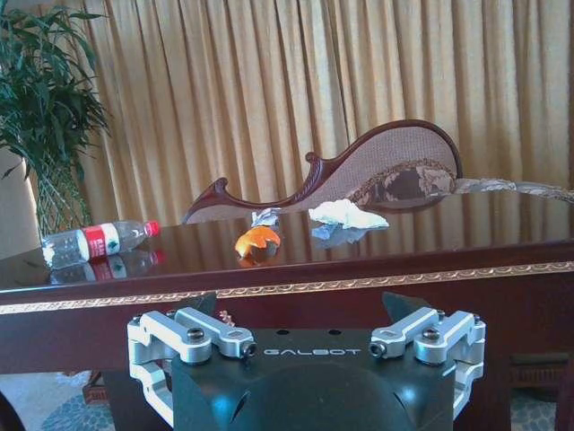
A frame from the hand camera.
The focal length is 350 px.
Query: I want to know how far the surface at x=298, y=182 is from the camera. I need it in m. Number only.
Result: 2.61
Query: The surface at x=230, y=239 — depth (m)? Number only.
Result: 0.67
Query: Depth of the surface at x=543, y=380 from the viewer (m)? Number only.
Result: 1.17
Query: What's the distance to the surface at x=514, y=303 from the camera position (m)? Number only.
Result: 0.44
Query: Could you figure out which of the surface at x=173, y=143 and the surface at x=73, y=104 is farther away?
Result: surface at x=173, y=143
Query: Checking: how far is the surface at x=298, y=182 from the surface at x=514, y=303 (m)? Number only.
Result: 2.20
